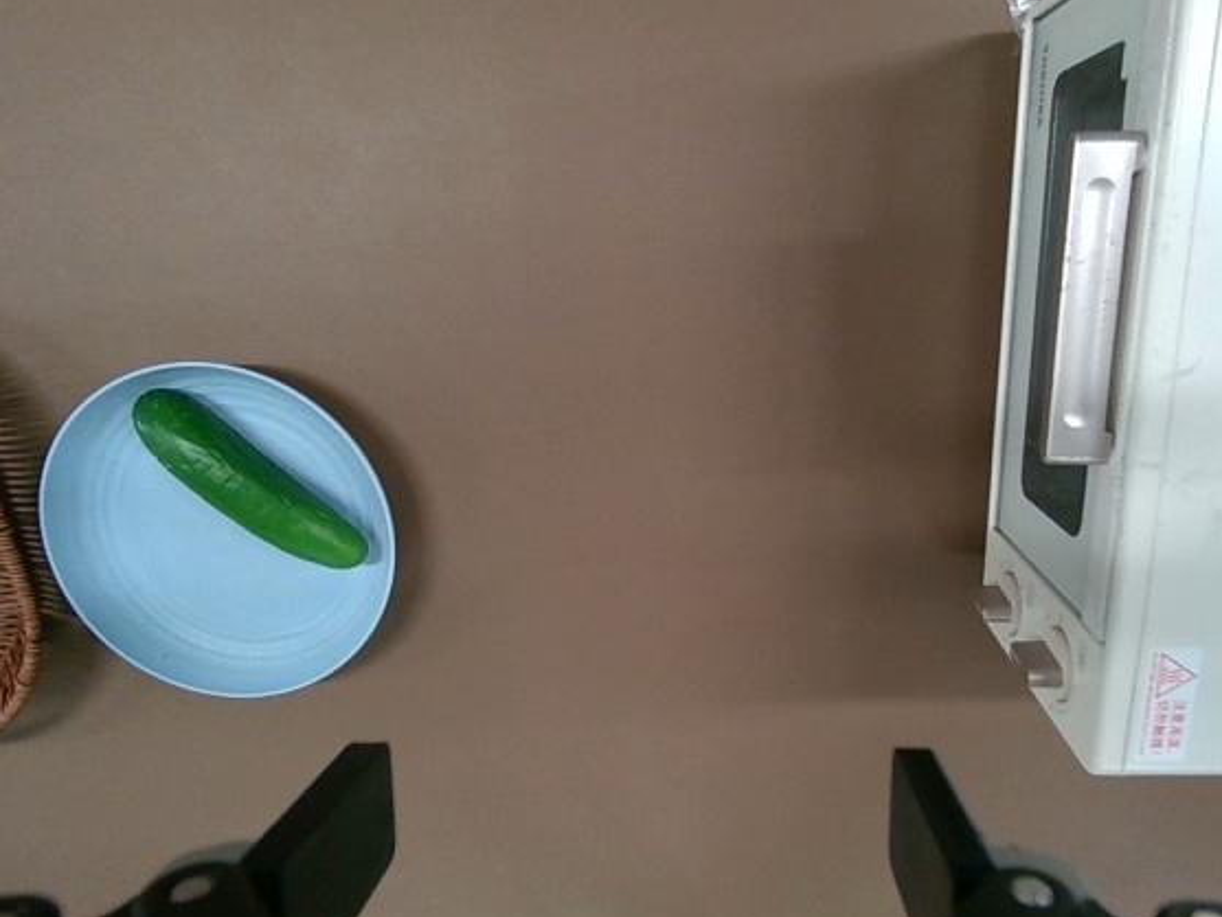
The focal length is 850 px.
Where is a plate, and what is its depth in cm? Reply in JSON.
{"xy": [198, 599], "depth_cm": 56.6}
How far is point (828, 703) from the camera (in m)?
0.60
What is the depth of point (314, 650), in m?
0.57
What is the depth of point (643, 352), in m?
0.54
